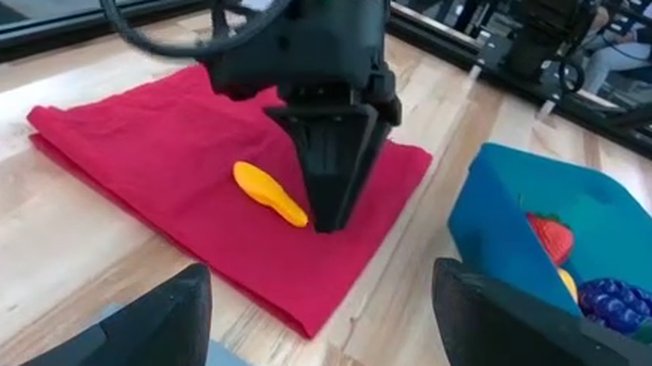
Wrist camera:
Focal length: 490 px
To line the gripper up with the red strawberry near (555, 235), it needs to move 193 mm to the right.
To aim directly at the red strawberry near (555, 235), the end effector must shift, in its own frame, down.
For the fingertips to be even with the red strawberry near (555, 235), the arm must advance 224 mm.
